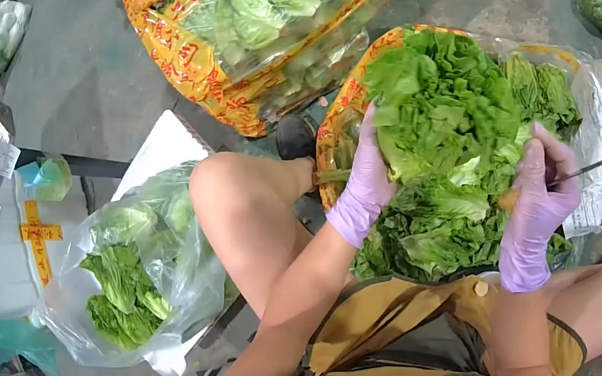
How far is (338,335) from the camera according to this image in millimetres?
434

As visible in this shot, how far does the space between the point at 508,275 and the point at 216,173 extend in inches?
13.96

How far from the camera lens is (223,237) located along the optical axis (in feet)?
1.328

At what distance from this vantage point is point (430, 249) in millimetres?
641

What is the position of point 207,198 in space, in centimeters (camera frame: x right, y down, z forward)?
(-11.6, 1.4, 40.5)

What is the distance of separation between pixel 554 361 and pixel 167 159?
2.966ft

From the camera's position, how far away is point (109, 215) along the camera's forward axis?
65.9 cm

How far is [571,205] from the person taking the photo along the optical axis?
0.225m

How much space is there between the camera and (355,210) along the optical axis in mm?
387

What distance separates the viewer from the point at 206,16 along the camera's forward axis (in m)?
0.444

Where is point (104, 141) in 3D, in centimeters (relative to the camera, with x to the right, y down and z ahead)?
(-76.6, -15.1, 112.4)

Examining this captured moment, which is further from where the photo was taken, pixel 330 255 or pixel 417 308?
pixel 417 308

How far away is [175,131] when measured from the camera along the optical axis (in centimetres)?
79.7

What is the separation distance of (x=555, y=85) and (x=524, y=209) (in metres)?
0.563

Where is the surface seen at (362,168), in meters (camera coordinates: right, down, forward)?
(0.068, -0.021, 0.363)

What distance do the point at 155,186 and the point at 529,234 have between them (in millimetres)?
670

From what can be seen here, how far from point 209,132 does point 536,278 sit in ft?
2.899

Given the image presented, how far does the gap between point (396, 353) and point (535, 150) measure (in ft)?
1.100

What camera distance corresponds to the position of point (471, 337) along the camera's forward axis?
435 mm
